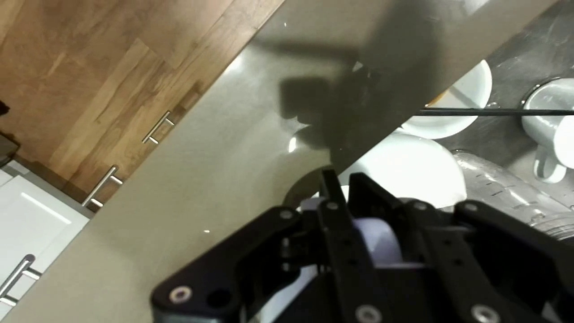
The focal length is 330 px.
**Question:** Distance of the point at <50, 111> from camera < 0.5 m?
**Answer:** No.

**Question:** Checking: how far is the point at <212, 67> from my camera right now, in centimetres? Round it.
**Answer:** 110 cm.

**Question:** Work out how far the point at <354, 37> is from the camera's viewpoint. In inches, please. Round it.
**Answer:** 7 in.

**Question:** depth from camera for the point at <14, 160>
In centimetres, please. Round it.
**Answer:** 127 cm.

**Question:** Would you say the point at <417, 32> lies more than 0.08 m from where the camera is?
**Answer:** Yes.

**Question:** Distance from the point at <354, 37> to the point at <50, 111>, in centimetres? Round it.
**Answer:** 135 cm.

